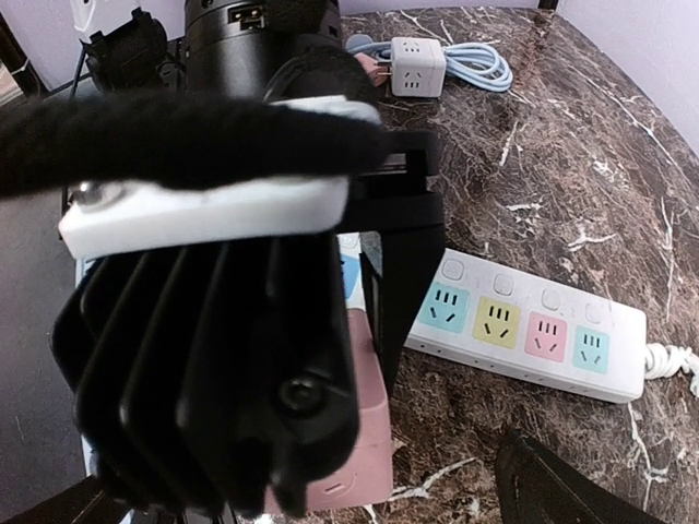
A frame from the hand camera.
Work out how far the surface at (27, 385) is from the camera's viewpoint. No need to be exact. Answer in a sentence. Answer: It's 10 inches away.
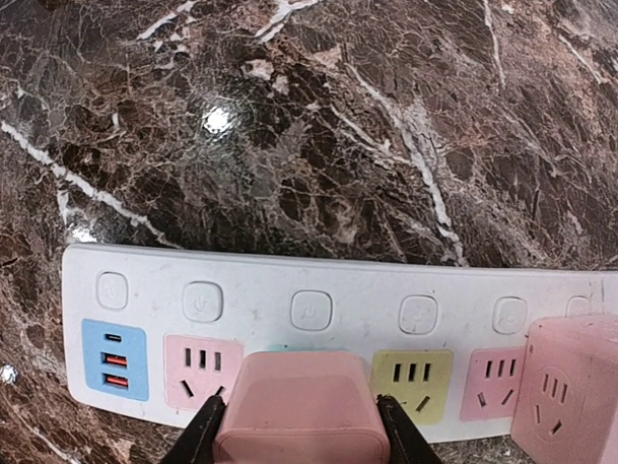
Work out how far the surface at (321, 378) is from the camera's viewpoint. No need to be exact. Answer in a sentence. Answer: It's 4 inches away.
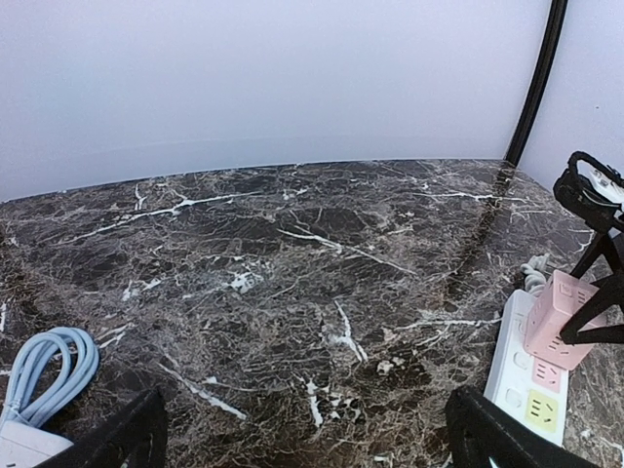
Work out how far the surface at (295, 120) is from the camera's viewpoint. No need to be exact. Answer in a sentence. Answer: It's 21 inches away.
